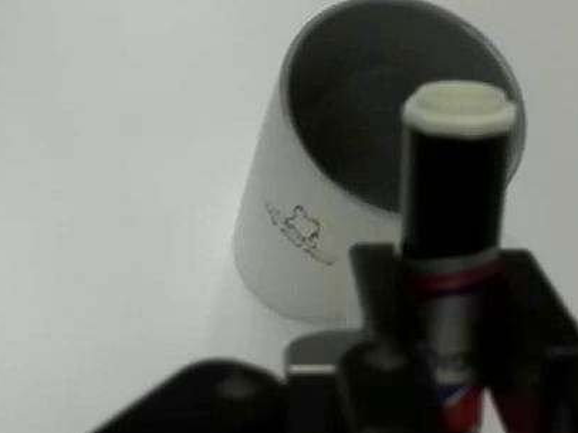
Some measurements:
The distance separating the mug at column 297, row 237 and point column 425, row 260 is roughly 20cm.
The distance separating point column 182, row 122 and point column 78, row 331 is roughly 11cm.
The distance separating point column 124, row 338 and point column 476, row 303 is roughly 27cm.
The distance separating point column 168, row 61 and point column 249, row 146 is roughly 5cm.
